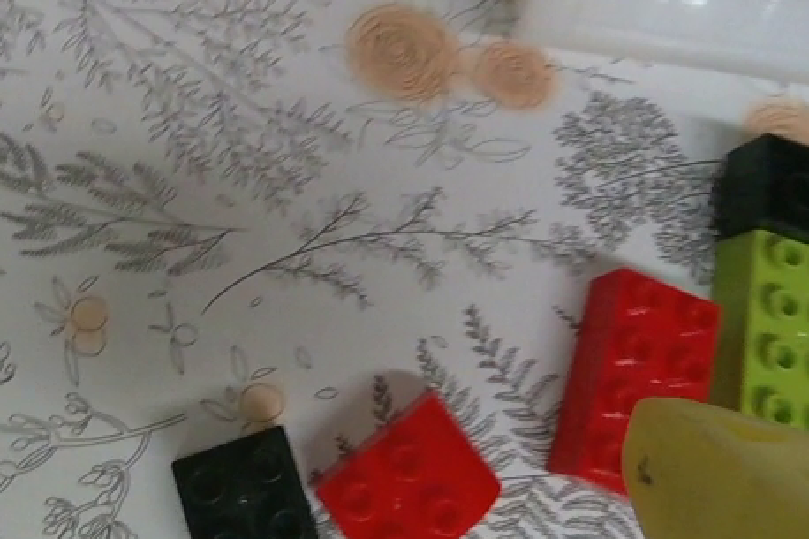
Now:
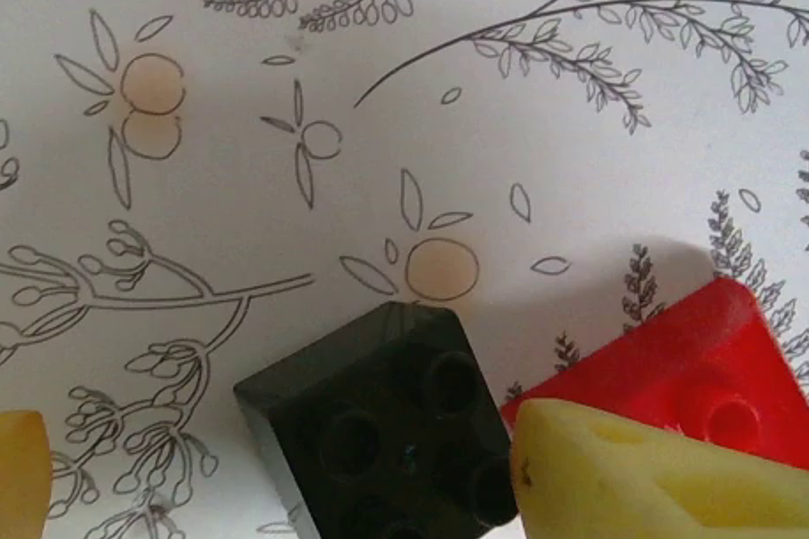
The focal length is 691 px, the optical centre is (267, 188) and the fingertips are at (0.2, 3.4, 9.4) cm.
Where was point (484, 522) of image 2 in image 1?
out of view
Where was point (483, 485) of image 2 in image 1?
[277, 515]
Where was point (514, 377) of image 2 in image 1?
[313, 464]
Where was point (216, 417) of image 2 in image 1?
[135, 509]
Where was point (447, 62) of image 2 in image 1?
[252, 284]
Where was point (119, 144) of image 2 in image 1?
[71, 349]
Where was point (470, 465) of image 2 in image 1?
[276, 510]
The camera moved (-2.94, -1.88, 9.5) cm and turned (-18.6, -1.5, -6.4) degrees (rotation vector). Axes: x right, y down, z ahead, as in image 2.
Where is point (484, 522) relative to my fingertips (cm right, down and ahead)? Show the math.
Same point in image 1: out of view, so can't triangulate
Estimated depth ≈ 9.6 cm
Right of the camera = (x - centre x) · depth / focal length = (484 - 267) · 9.6 / 691 = 3.0 cm
Down from the camera = (y - centre y) · depth / focal length = (522 - 188) · 9.6 / 691 = 4.6 cm
From the fingertips = (right, down, depth) - fingertips = (3.0, 4.6, 9.6) - (0.2, 3.4, 9.4) = (2.8, 1.2, 0.2) cm
If I closed now, would that point be between the fingertips? maybe
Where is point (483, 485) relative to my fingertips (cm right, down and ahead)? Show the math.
Same point in image 1: (277, 515)
Lens distortion: small
Corrected for the turn = (277, 515) rotated by (18.6, 1.5, 6.4) degrees = (272, 270)
Disparity in y = 270 - 485 = -215 px
Pixels from centre = 270 - 188 = 82 px
Depth = (focal length · move down - pixels from centre · move ahead) / disparity = (691 · (-1.88) - 82 · 9.5) / (-215) = (-1299.08 - 779) / (-215) = -2078.08 / (-215) = 9.7 cm
Right of the camera = (x - centre x) · depth / focal length = (483 - 267) · 9.7 / 691 = 3.0 cm
Down from the camera = (y - centre y) · depth / focal length = (485 - 188) · 9.7 / 691 = 4.2 cm
From the fingertips = (right, down, depth) - fingertips = (3.0, 4.2, 9.7) - (0.2, 3.4, 9.4) = (2.8, 0.8, 0.3) cm
If I closed now, would that point be between the fingertips? maybe
